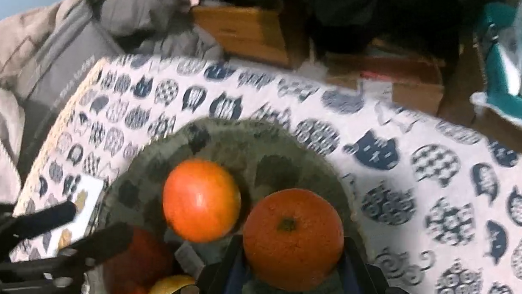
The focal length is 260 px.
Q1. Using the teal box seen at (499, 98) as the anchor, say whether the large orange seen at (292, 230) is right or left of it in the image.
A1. left

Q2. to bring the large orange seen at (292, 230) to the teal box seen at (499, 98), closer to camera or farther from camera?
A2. farther

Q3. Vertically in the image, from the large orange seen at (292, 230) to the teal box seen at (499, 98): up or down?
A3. up

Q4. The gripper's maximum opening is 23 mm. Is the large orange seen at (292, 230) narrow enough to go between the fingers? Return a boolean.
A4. false

